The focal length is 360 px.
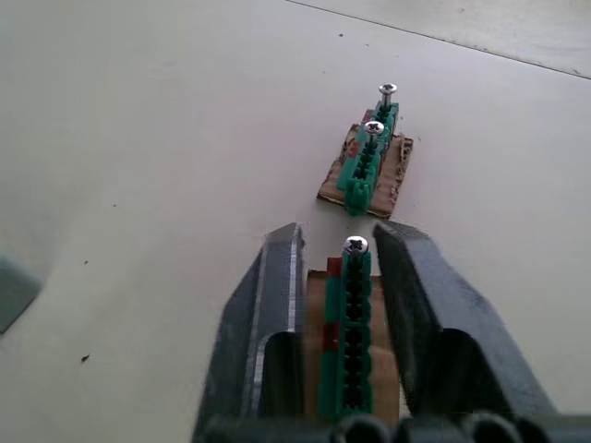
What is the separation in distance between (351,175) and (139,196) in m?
0.08

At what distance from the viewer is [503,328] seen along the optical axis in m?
0.06

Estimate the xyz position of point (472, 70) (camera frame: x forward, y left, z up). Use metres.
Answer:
(0.172, -0.085, 0.072)

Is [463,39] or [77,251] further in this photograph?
[463,39]

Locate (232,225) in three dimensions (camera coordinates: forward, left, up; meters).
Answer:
(0.131, 0.023, -0.002)

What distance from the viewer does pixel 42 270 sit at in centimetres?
12.5

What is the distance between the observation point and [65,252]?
0.13 metres

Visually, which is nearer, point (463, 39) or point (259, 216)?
point (259, 216)

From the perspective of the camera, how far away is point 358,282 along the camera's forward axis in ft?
0.33

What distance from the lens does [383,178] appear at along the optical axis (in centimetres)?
13.6

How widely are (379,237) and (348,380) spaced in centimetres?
3.8

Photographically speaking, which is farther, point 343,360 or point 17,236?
point 17,236

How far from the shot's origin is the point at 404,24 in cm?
19.8

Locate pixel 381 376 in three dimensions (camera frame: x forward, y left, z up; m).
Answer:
(0.094, -0.023, -0.041)

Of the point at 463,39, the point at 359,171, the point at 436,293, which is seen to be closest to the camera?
the point at 436,293

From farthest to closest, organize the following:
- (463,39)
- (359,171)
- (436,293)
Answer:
(463,39), (359,171), (436,293)

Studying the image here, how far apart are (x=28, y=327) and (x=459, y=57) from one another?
21.2 centimetres

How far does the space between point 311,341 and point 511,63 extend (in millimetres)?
165

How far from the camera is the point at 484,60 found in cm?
17.6

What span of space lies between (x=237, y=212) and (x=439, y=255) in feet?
0.25

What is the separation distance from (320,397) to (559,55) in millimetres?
195

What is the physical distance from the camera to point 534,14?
0.644 feet

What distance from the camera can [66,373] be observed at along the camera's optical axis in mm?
106
